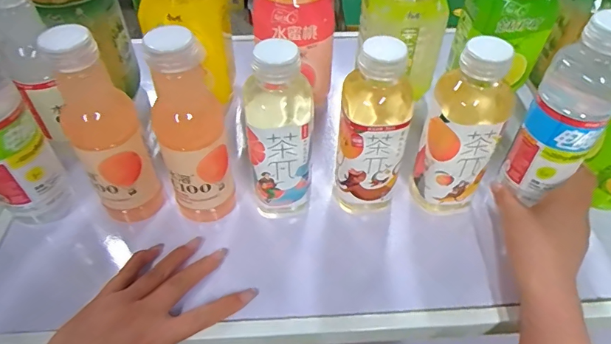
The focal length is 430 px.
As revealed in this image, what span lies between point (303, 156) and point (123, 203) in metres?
0.189

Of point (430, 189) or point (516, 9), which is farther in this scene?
point (516, 9)

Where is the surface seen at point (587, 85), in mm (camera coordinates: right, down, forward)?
(238, -73, 365)

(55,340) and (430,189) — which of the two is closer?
(55,340)

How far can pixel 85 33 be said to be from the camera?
1.106 ft

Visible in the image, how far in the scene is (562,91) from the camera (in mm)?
380

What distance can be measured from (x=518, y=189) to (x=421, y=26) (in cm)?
21.4

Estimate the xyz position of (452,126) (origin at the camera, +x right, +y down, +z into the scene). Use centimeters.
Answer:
(13.1, -4.1, 38.5)

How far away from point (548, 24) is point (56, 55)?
52.0cm

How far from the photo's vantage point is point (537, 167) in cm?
41.9

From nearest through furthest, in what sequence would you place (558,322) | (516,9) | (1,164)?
(558,322) → (1,164) → (516,9)

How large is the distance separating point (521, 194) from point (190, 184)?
33.3cm

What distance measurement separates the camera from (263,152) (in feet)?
1.301

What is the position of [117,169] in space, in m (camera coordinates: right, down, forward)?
(-0.175, -0.002, 0.402)

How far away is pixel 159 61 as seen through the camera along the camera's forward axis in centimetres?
33.2

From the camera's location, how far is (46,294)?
0.424 metres

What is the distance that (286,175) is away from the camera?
42.0 centimetres

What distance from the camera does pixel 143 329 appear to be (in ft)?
1.136

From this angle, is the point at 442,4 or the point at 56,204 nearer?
the point at 56,204

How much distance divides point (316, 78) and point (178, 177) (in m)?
0.240

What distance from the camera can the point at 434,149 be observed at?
42.2 centimetres

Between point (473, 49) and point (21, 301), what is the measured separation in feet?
1.562

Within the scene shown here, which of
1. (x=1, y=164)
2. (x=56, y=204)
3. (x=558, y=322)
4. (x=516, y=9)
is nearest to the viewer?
(x=558, y=322)
